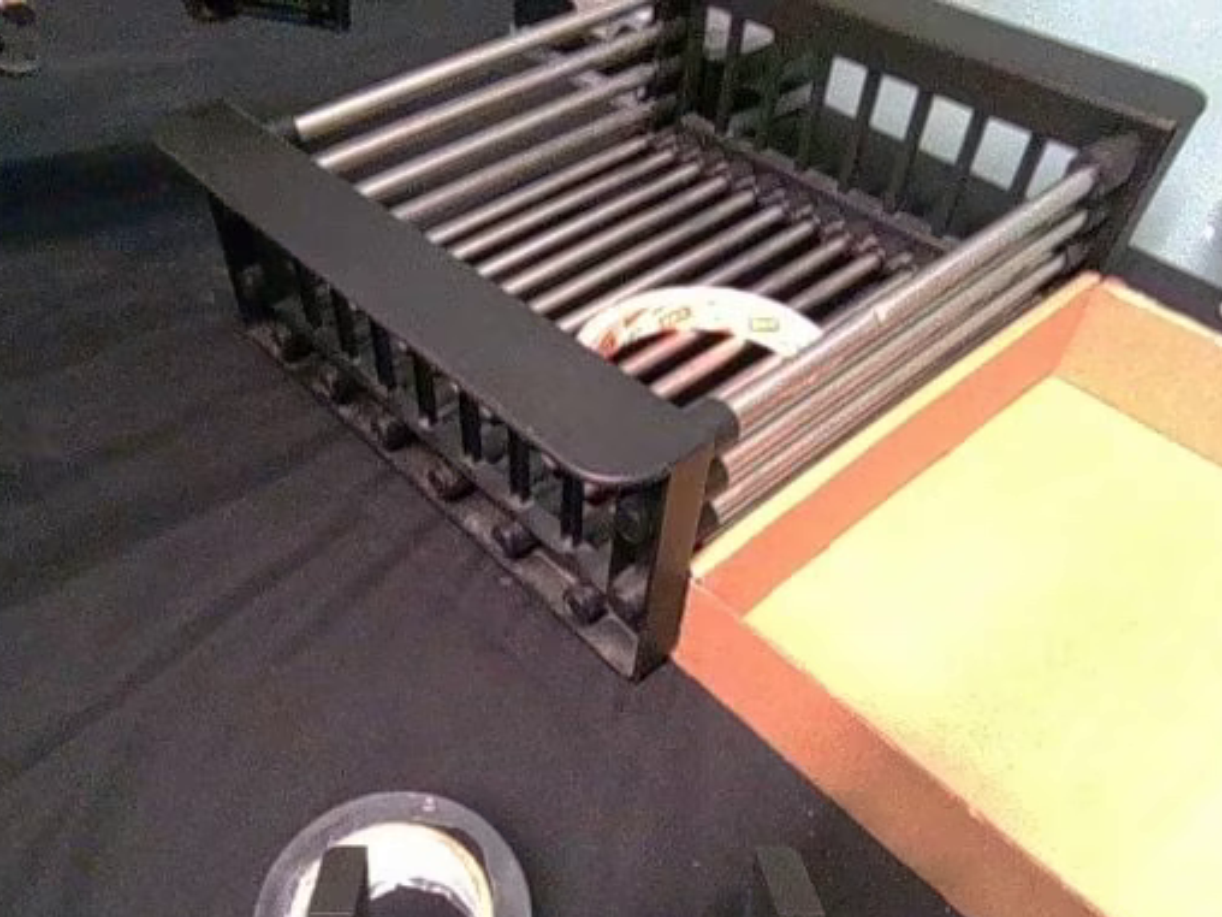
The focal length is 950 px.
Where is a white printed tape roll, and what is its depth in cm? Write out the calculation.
Position in the image: (754, 318)
Edge pixels: (587, 323), (809, 320)
Apparent span = √((809 - 587)² + (323 - 320)²) = 222 px
Physical span ≈ 7.7 cm
Distance = focal length · physical span / apparent span = 950 · 7.7 / 222 = 33.0 cm
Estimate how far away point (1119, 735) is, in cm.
24.9
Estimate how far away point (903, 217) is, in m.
0.373
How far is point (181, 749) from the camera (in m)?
0.255
